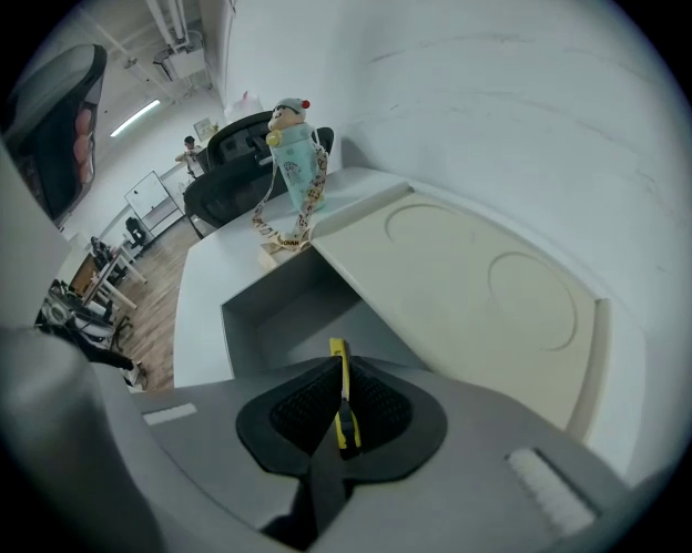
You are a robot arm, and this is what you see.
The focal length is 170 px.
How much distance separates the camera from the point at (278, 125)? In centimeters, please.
21
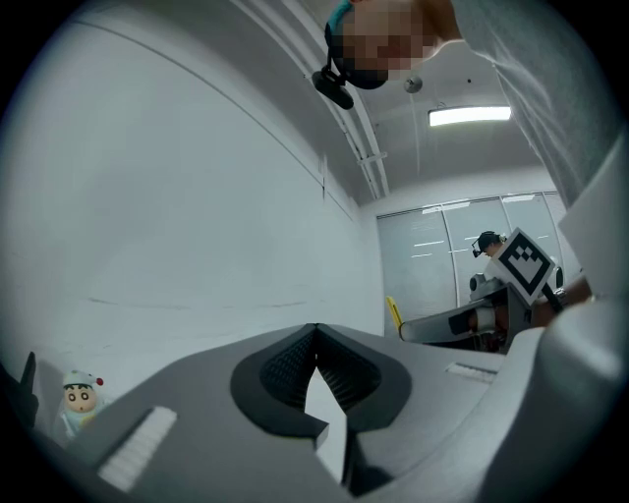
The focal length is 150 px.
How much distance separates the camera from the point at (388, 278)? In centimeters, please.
207
